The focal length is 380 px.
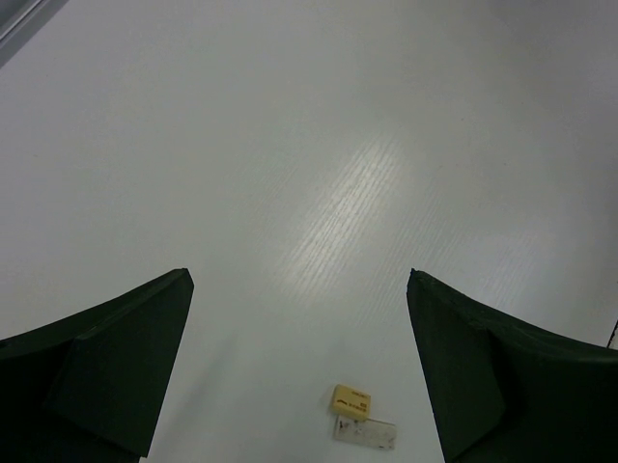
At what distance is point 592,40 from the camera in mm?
458

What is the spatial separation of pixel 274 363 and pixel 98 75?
0.36 metres

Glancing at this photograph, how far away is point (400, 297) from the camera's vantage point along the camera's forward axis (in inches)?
14.73

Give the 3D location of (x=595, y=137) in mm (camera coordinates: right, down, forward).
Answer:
(322, -108, 427)

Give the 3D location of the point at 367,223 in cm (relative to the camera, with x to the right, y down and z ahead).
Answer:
(5.6, -0.9, 39.0)

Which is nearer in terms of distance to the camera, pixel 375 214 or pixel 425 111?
pixel 375 214

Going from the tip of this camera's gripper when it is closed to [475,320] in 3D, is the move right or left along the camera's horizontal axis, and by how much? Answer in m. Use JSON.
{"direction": "right", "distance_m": 0.046}

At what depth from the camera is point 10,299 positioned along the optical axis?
35.6cm

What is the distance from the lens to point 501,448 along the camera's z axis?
7.9 cm

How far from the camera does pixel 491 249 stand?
0.39m

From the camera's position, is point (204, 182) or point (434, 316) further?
point (204, 182)

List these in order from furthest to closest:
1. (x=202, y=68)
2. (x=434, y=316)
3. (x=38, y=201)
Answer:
(x=202, y=68), (x=38, y=201), (x=434, y=316)

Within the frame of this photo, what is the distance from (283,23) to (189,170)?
209 mm

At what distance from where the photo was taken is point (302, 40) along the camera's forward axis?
0.44 meters

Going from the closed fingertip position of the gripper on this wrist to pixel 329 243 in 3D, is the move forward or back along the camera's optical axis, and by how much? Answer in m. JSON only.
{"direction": "forward", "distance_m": 0.234}

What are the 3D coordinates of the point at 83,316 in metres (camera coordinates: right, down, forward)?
(-0.058, 0.022, 0.095)

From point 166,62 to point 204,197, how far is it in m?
0.17

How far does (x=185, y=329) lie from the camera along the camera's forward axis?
14.08 inches

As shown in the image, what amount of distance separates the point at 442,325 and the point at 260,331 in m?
0.27

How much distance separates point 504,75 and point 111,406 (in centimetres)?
49.8

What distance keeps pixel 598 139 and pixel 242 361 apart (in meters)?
0.46

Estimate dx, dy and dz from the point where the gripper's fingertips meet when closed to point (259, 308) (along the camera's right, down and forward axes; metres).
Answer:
(-0.045, 0.055, 0.216)

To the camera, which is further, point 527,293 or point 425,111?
point 425,111

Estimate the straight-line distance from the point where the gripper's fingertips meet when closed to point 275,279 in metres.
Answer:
0.23

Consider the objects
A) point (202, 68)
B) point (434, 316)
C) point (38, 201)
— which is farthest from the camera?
point (202, 68)

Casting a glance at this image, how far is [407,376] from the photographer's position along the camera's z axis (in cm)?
35.7

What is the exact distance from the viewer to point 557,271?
0.39m
